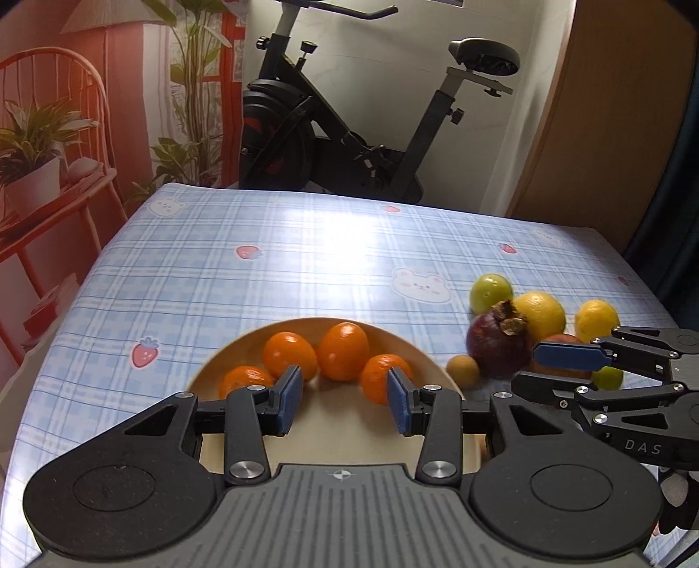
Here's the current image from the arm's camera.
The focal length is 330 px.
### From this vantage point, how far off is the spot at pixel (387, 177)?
about 102.4 centimeters

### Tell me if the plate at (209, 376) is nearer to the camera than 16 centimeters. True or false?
false

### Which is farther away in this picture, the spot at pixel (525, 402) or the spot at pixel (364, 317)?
the spot at pixel (364, 317)

